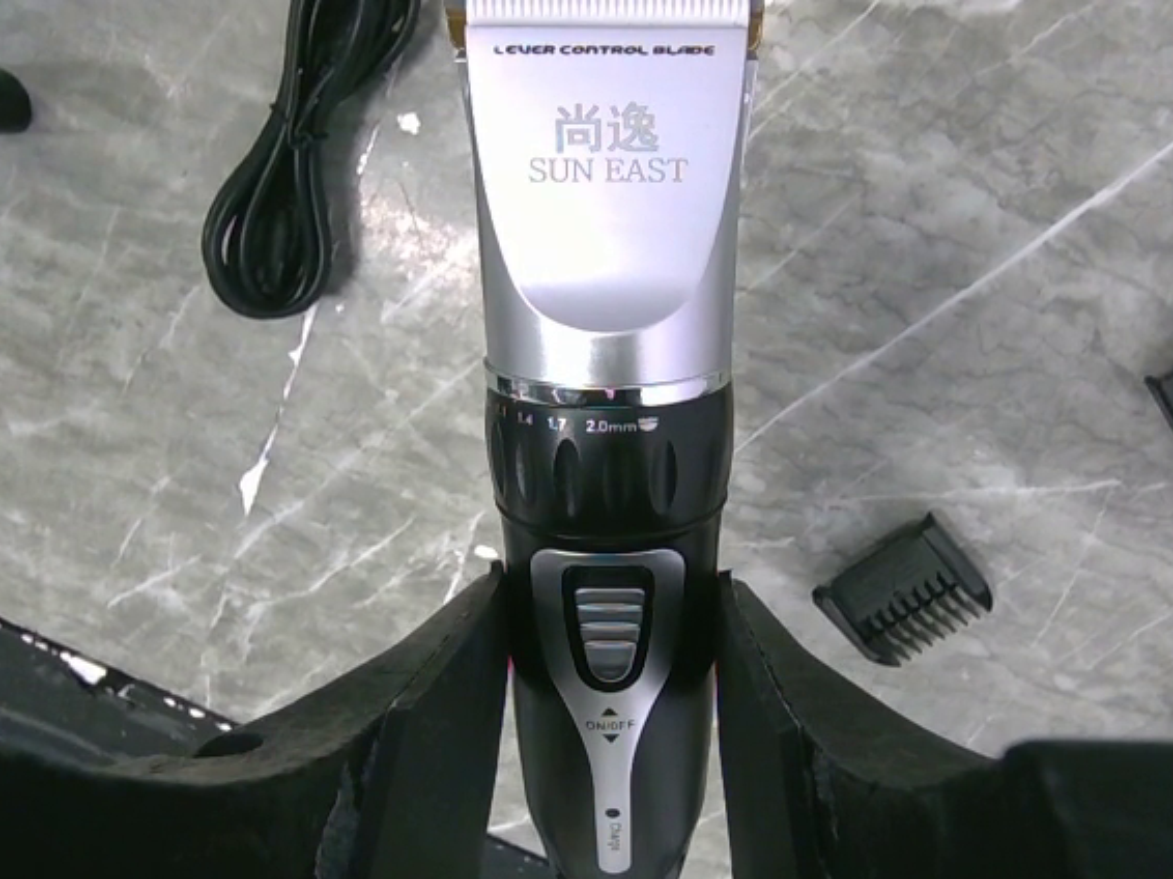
Query: The arm must reach the clipper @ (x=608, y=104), starting from the comb attachment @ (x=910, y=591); which direction across the image is that, left or right?
Result: left
Query: Cutting a taut straight cable from the camera to each object, which object, the comb attachment or the clipper, gets the longer cable?
Result: the comb attachment
Query: If the image is split into two equal columns numbered 0 and 1 from the right, which holds the comb attachment, column 0 or column 1?
Result: column 0
Query: Assuming the clipper and the comb attachment were identical in real size, which would cover fewer pixels, the clipper or the comb attachment?
Result: the comb attachment
